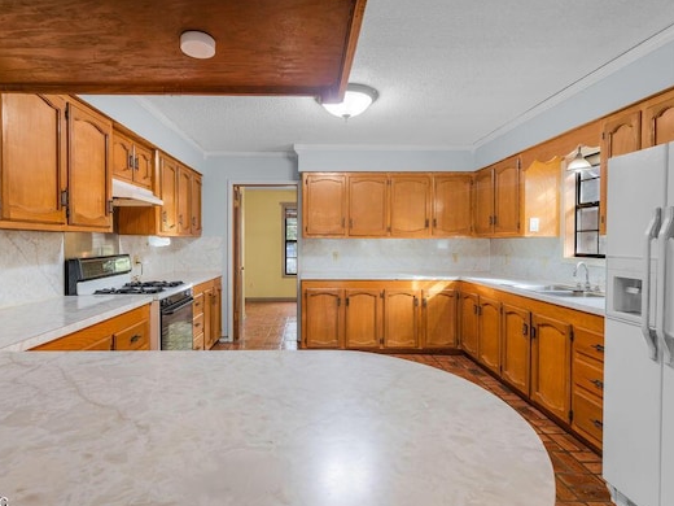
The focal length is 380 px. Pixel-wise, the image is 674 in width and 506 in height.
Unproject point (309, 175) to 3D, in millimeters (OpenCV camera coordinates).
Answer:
(-336, -891, 4322)

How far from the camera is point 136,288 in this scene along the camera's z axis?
2725mm

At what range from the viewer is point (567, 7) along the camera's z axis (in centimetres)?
189

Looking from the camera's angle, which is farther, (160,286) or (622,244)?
(160,286)

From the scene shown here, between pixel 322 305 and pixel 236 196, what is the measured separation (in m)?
1.81

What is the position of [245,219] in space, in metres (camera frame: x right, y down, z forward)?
(-1.96, -0.70, 7.85)

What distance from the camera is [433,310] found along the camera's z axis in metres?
4.19

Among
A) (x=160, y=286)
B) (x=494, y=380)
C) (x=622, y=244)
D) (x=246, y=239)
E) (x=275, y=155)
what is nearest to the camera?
(x=622, y=244)

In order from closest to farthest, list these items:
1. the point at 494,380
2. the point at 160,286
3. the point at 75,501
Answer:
the point at 75,501 → the point at 160,286 → the point at 494,380

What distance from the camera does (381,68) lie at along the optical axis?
2429 millimetres

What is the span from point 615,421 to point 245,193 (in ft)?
22.8

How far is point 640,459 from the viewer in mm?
1716

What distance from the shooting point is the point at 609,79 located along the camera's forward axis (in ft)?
8.29

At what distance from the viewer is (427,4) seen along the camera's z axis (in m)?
1.82

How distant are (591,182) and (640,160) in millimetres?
1865

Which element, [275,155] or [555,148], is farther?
[275,155]

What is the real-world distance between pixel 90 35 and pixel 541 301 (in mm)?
2995

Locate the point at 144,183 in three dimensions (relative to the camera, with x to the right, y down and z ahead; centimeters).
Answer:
(-164, -59, 307)

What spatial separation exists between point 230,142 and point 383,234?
200cm

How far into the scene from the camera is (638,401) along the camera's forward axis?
1738 mm

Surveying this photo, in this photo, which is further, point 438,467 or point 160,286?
point 160,286

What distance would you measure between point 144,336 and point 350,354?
1775 millimetres

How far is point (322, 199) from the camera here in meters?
4.33
